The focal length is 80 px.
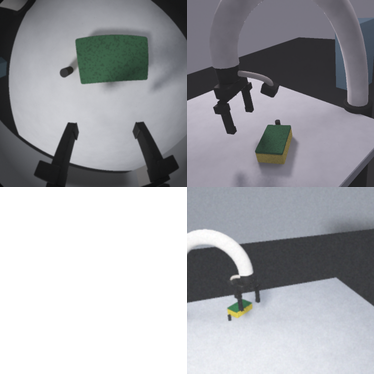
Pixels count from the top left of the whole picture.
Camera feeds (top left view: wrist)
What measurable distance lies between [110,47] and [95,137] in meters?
0.24

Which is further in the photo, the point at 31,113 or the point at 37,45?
the point at 31,113

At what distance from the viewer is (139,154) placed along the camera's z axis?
29.1cm

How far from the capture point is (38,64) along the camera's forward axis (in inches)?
6.18

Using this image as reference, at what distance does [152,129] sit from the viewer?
0.21 metres

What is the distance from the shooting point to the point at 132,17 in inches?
3.95

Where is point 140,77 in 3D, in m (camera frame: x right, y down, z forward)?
(0.072, -0.025, 0.115)

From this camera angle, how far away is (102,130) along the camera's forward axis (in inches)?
8.69

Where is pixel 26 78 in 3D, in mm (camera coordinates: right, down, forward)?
(-179, -40, 174)

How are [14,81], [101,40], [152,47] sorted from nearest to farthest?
[101,40] < [152,47] < [14,81]

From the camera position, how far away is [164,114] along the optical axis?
183 mm

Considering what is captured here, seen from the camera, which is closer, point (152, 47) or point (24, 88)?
point (152, 47)

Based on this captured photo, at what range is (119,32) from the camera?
119 mm

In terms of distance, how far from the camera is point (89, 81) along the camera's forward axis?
0.412ft

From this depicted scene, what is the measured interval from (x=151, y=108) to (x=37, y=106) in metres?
0.32

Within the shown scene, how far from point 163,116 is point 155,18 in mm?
266

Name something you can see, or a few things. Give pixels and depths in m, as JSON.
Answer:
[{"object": "cap", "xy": [66, 71], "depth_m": 0.130}, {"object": "sponge", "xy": [112, 58], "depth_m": 0.109}]

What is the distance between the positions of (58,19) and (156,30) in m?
0.20
